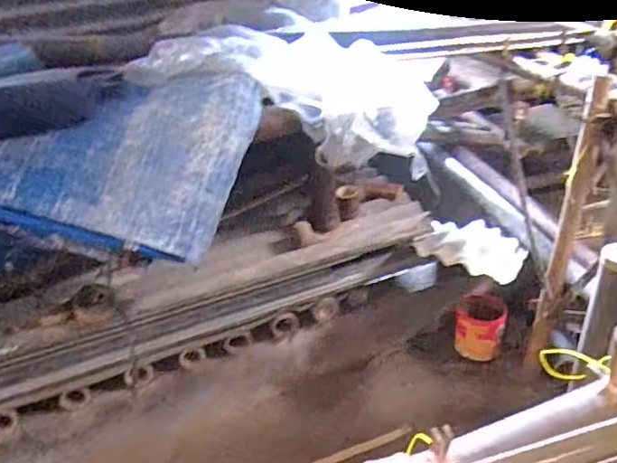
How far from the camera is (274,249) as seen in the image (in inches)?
60.15

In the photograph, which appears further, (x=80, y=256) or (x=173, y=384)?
(x=173, y=384)

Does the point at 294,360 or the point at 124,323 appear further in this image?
the point at 294,360

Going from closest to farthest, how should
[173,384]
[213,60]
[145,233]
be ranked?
[145,233], [213,60], [173,384]

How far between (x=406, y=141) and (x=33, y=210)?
902mm

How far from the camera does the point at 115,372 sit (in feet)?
4.687

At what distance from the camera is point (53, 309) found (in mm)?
1354

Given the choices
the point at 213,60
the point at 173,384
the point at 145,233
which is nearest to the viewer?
the point at 145,233

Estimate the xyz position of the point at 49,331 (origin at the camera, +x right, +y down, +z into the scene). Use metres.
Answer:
(-0.608, 0.235, 1.371)

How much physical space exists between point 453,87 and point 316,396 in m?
1.509

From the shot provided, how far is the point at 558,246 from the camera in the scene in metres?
1.491

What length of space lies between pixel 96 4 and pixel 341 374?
1.349 metres

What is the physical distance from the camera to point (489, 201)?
6.547 feet

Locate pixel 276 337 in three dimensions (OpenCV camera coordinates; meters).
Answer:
(-0.088, 0.298, 1.609)

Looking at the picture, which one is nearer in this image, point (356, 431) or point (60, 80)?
point (60, 80)

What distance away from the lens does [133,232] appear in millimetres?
1182

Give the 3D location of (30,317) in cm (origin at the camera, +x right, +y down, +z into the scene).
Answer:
(-64.2, 20.0, 135.2)

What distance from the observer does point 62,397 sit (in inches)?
56.34

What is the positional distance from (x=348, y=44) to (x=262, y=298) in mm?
715

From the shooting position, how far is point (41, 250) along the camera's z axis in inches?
49.42

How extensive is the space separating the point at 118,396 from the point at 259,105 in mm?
831

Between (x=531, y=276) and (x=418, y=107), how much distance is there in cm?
60.7

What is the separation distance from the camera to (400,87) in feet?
5.097
